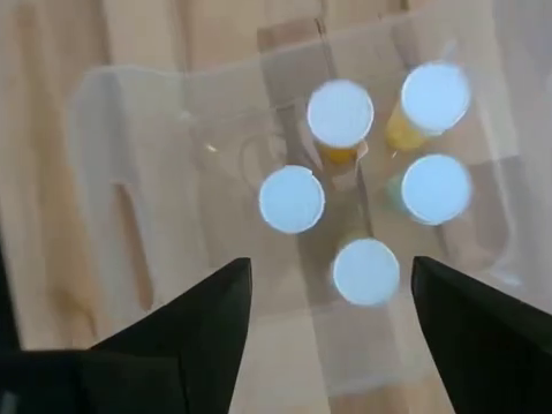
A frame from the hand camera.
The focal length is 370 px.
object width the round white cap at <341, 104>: 26 mm.
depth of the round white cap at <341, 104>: 147 mm.
